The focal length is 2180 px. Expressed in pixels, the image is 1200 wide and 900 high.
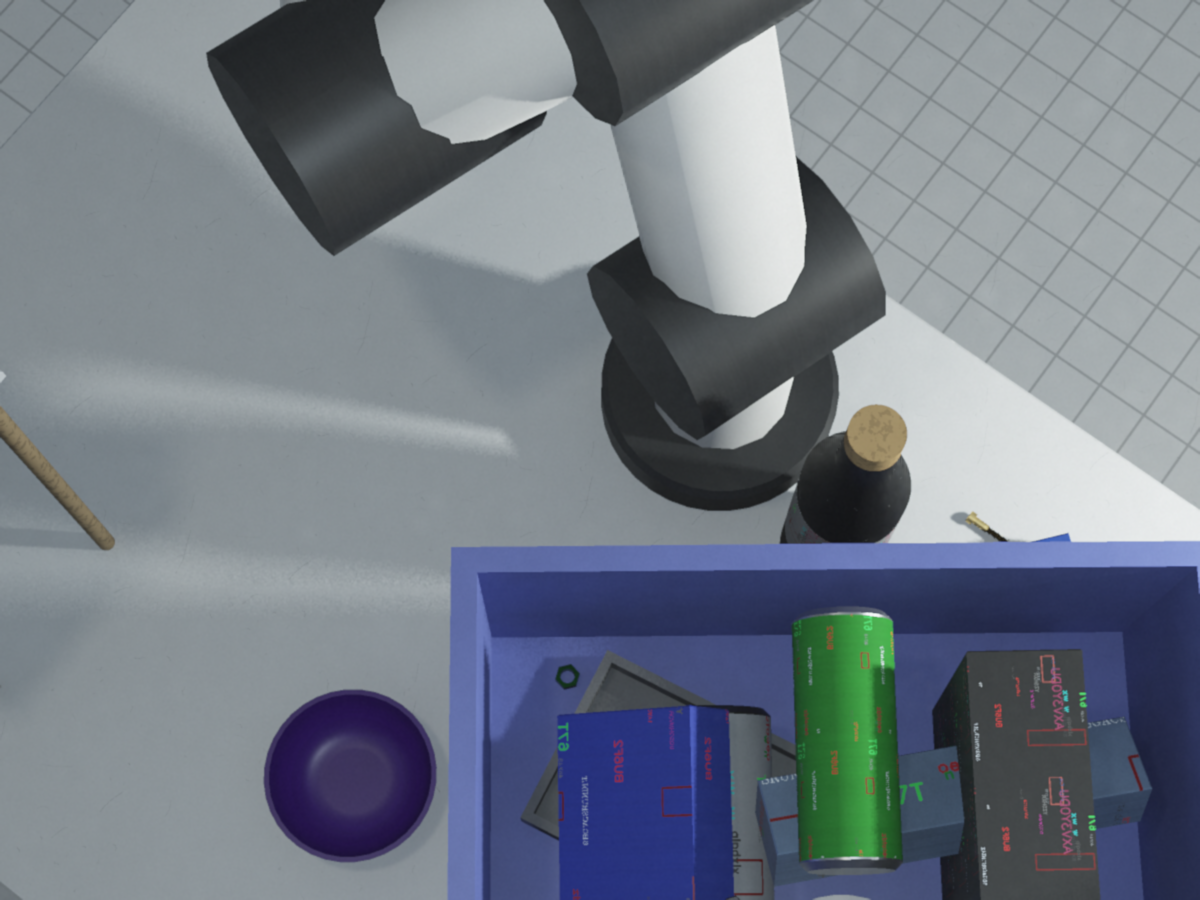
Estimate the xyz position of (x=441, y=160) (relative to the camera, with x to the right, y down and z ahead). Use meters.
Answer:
(-0.072, -0.132, 0.992)

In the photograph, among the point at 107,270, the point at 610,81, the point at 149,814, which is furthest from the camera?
the point at 107,270

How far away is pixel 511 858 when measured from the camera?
49.18 inches

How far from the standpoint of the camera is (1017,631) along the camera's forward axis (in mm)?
1283

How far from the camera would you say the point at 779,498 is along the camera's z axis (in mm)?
1314

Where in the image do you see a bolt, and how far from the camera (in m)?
(984, 526), 1.302 m

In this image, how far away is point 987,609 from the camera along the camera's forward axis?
1.224m

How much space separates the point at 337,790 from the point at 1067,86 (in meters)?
1.283

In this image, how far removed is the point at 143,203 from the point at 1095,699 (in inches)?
25.87

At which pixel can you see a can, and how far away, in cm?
(846, 742), 111.0 cm

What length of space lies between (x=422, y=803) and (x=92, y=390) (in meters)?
0.330

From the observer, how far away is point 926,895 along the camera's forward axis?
4.081 ft

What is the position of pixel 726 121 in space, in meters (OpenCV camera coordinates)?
(0.057, -0.147, 0.978)

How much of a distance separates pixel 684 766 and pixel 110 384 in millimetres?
448

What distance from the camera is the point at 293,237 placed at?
1.361 m

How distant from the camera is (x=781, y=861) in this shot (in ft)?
3.706

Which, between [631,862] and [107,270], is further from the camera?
[107,270]

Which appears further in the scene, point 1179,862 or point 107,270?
point 107,270

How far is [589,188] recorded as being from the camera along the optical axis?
4.498ft
